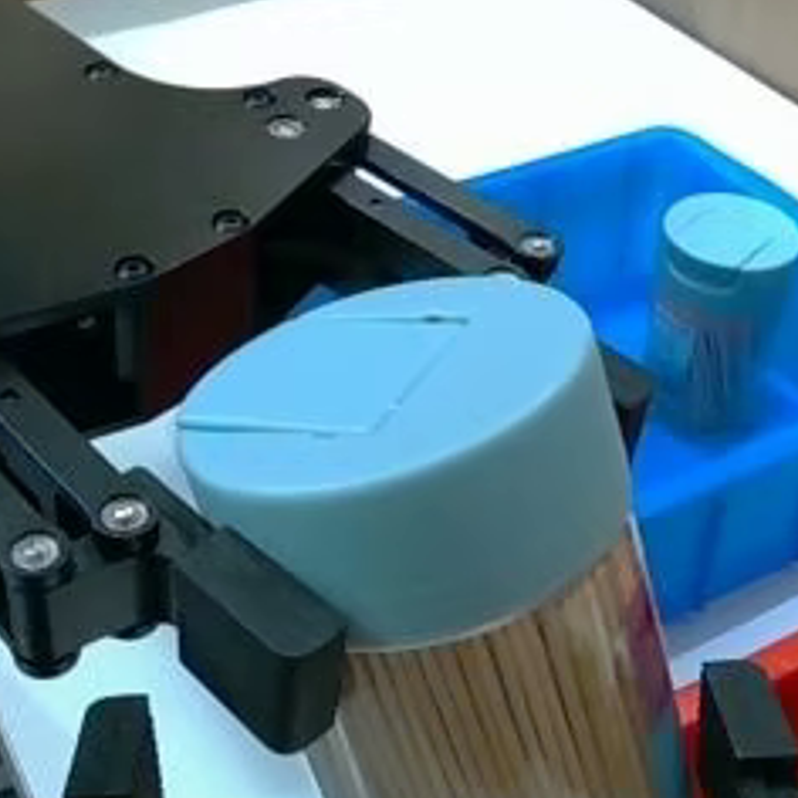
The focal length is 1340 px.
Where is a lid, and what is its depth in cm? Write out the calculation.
Pixel: (414, 444)
Endpoints: (228, 525), (610, 398)
Size in the image = √((610 - 228)² + (525 - 398)²) = 403 px
Physical size ≈ 4.3 cm
Depth = focal length × physical size / size in the image = 1340 × 4.3 / 403 = 14.3 cm
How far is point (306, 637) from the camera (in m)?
0.131
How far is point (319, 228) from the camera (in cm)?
19.4
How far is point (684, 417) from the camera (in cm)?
49.3
